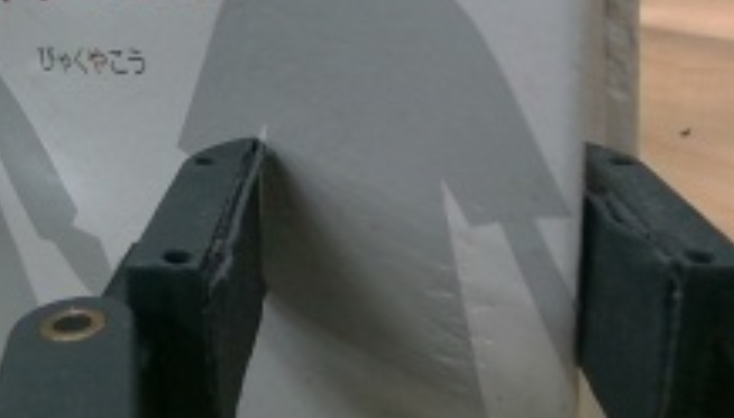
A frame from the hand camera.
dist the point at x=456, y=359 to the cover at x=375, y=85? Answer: 36 mm
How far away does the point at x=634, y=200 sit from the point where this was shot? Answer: 82 mm
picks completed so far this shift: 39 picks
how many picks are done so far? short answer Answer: 39 picks
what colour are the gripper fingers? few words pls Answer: Dark grey, almost black
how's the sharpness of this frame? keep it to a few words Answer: Soft and a bit blurry
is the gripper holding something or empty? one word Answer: Holding
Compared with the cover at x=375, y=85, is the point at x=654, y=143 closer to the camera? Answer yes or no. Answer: no
